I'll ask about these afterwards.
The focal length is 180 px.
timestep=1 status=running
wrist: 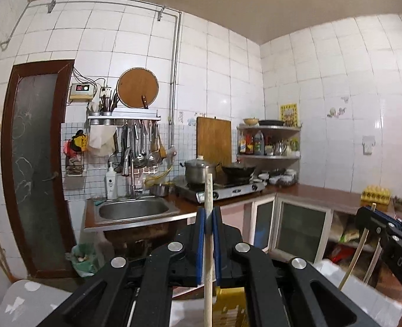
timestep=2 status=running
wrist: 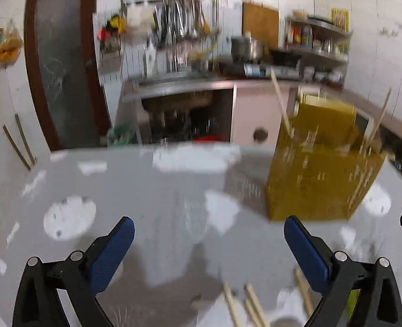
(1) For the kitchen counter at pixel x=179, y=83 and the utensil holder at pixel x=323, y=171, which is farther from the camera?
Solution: The more distant is the kitchen counter.
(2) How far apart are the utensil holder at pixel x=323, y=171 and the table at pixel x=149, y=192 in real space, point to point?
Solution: 0.26 m or so.
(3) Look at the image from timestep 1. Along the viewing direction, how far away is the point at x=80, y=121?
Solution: 1.15 m, roughly.
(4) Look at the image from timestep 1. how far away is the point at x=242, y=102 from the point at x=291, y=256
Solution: 1.76 m or so.
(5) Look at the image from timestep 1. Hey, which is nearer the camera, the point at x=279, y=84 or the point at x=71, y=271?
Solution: The point at x=71, y=271.
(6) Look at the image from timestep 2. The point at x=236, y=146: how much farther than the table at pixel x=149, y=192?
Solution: Around 0.10 m deeper.
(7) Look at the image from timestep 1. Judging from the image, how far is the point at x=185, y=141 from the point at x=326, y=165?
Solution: Straight line: 1.50 m.
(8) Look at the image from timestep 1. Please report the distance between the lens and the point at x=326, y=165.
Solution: Estimated at 1.60 m.
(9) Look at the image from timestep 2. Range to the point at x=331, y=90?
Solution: Looks like 1.13 m.
